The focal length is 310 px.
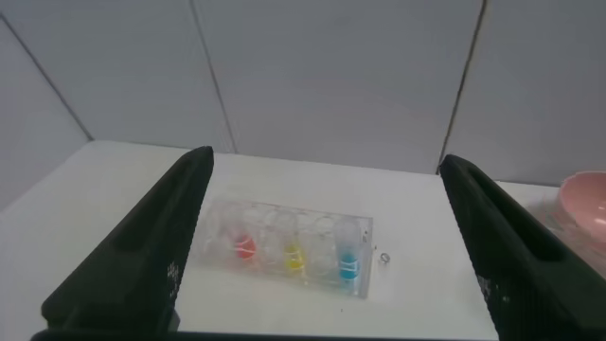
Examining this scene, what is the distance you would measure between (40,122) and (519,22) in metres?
0.839

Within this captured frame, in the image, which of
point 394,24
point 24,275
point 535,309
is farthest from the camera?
point 24,275

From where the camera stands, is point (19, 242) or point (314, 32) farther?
point (19, 242)

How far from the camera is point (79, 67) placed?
591 mm

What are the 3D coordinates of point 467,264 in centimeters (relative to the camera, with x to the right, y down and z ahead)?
(23.2, 12.7, 42.6)

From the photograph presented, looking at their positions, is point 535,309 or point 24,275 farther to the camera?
point 24,275

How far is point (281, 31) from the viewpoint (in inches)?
17.72

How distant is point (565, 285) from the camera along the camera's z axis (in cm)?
6.8

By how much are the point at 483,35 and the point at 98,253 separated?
1.526 feet

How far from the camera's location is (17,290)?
0.461 m

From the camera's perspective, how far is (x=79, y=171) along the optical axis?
651mm

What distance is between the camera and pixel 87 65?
1.911 feet

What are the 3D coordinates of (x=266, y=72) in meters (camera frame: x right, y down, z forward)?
(-0.056, -0.166, 0.501)

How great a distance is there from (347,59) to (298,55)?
7.5 cm

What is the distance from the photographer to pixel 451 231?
468mm

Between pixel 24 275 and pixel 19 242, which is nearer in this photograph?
pixel 24 275

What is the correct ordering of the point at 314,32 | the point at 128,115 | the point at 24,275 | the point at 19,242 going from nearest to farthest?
the point at 314,32
the point at 24,275
the point at 19,242
the point at 128,115

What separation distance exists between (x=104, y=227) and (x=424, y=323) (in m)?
0.528

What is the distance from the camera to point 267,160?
62.5 centimetres

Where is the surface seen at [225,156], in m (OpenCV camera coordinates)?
(-0.157, -0.036, 0.645)

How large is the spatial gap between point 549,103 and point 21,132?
905mm

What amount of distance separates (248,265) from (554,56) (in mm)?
493

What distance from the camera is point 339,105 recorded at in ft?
1.667
